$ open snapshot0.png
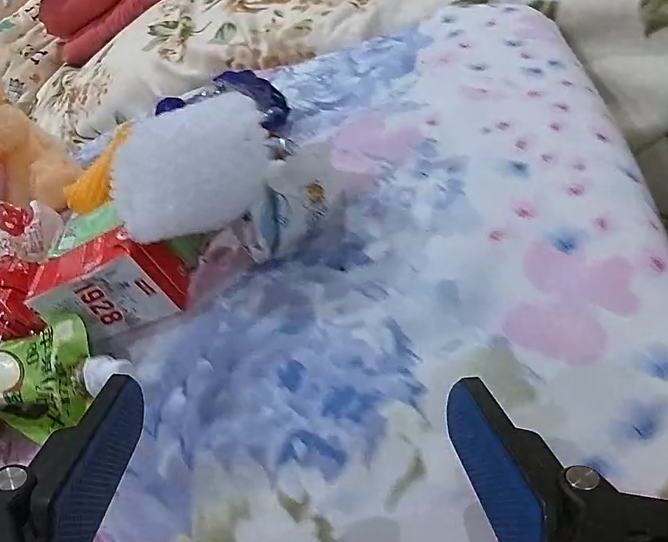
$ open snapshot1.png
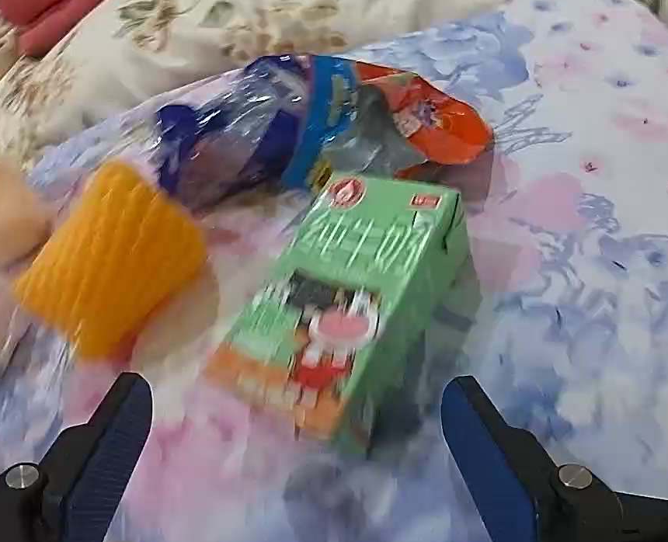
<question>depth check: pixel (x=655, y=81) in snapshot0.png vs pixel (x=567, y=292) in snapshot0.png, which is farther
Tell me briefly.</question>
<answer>Probably pixel (x=655, y=81) in snapshot0.png.</answer>
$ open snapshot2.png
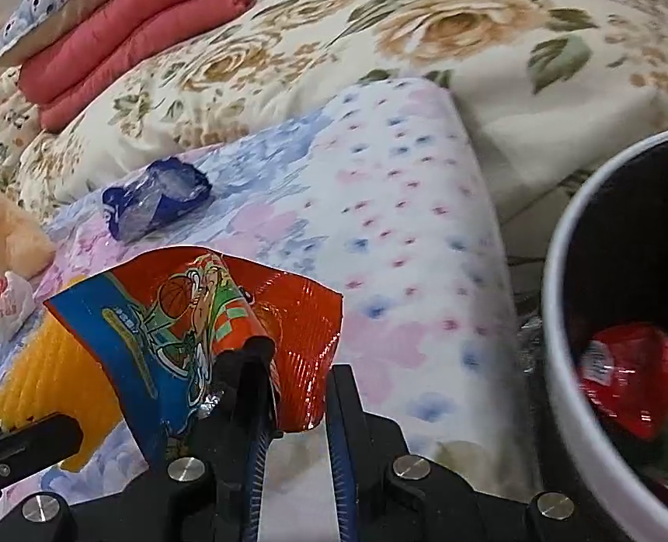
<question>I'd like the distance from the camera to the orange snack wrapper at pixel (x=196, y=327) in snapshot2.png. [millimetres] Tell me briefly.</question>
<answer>That's 119 millimeters.</answer>
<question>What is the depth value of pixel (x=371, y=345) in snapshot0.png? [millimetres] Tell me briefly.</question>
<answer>Roughly 182 millimeters from the viewpoint.</answer>
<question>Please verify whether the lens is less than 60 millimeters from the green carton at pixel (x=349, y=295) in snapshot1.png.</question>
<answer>Nope</answer>
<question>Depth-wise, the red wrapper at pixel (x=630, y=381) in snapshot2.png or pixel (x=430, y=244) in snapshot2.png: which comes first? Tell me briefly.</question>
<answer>Going with the red wrapper at pixel (x=630, y=381) in snapshot2.png.</answer>
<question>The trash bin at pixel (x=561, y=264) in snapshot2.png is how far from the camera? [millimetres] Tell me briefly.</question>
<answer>Depth: 163 millimeters.</answer>
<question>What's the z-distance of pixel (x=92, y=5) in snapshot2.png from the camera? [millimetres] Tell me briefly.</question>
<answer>It's roughly 797 millimeters from the lens.</answer>
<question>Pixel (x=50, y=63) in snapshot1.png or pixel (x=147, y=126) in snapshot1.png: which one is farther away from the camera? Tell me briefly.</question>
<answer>Looks like pixel (x=50, y=63) in snapshot1.png.</answer>
